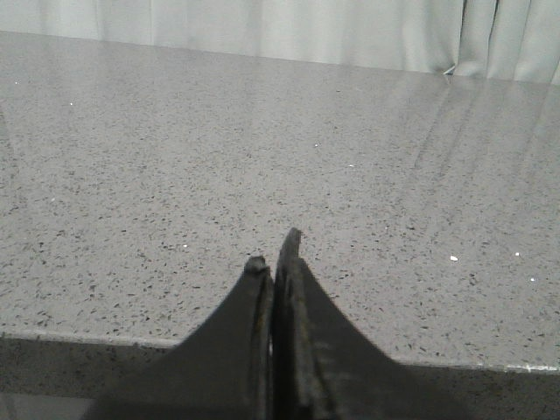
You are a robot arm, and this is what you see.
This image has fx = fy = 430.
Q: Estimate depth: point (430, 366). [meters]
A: Approx. 0.192 meters.
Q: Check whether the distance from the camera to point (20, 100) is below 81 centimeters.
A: Yes.
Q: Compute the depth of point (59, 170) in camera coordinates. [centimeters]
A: Approx. 32.0 centimeters.
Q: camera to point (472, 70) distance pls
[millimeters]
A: Approx. 754 millimeters.
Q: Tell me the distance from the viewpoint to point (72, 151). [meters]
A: Approx. 0.350 meters.
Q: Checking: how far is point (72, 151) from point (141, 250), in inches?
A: Approx. 6.0 inches.
